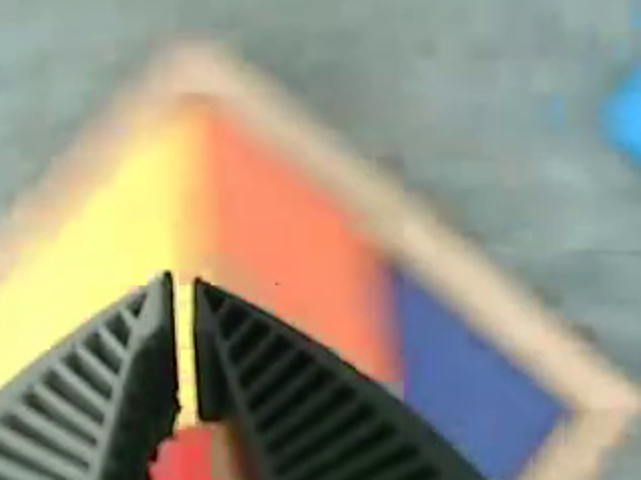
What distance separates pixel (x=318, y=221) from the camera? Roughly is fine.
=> 18 centimeters from the camera.
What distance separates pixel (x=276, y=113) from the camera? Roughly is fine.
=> 19 centimeters from the camera.
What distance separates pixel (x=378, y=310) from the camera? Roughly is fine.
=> 18 centimeters from the camera.
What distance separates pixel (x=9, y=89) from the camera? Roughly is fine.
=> 19 centimeters from the camera.
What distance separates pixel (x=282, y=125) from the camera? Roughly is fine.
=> 19 centimeters from the camera.
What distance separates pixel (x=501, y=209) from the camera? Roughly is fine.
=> 20 centimeters from the camera.
